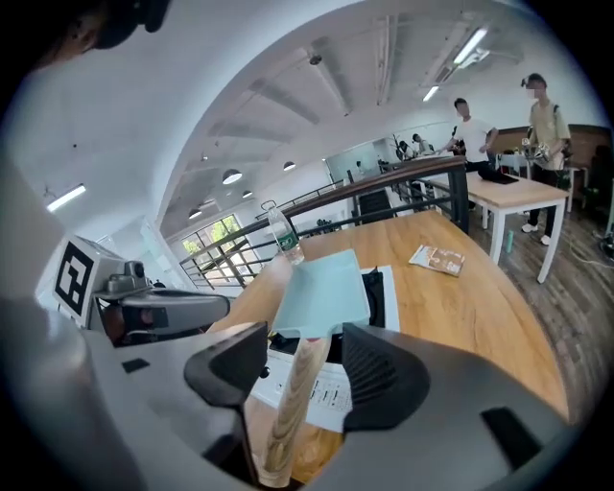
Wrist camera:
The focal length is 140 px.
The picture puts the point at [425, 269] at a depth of 13.7 inches.
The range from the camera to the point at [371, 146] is 185.5 inches.
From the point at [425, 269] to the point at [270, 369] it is 17.8 inches.
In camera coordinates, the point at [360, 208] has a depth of 198.0 inches.
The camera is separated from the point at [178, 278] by 105.3 inches.
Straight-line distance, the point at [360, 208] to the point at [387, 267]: 206.1 inches.
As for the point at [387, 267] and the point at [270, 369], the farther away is the point at [387, 267].
